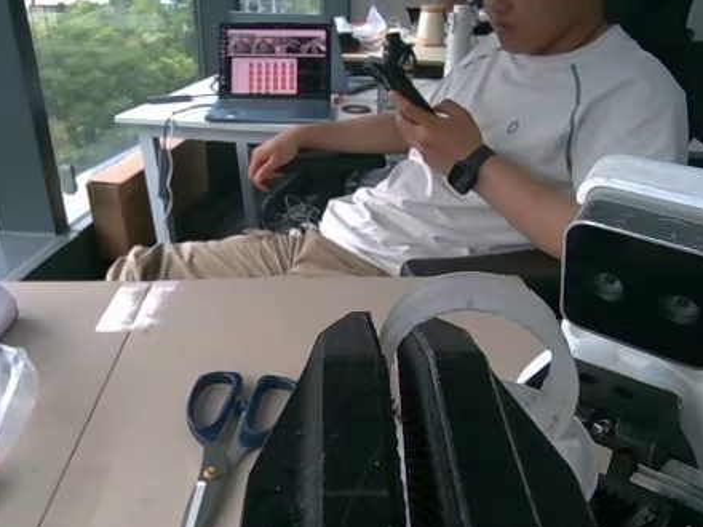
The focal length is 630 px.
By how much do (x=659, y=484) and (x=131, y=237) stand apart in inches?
57.83

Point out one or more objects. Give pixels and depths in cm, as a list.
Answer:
- plunger [478,302]: 10.3 cm

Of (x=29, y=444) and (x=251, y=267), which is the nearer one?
(x=29, y=444)

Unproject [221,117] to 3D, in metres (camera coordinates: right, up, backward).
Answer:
(-0.276, 0.309, -1.355)

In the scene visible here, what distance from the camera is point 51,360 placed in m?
0.519

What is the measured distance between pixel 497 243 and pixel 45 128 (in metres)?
0.998

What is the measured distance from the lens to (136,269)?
1.027 m

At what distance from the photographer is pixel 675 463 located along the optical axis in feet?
0.553

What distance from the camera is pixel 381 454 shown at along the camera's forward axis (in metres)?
0.063

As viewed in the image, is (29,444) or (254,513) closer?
(254,513)

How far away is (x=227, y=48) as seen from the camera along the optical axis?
4.753 ft

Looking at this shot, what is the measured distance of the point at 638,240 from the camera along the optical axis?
0.150m

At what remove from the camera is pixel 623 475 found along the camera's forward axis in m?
0.166

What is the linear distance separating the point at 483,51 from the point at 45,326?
0.734m

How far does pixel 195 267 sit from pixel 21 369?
60.7cm

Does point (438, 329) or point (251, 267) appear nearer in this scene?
point (438, 329)

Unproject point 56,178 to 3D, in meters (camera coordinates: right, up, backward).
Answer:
(-0.658, 0.191, -1.401)

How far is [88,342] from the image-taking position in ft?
1.791
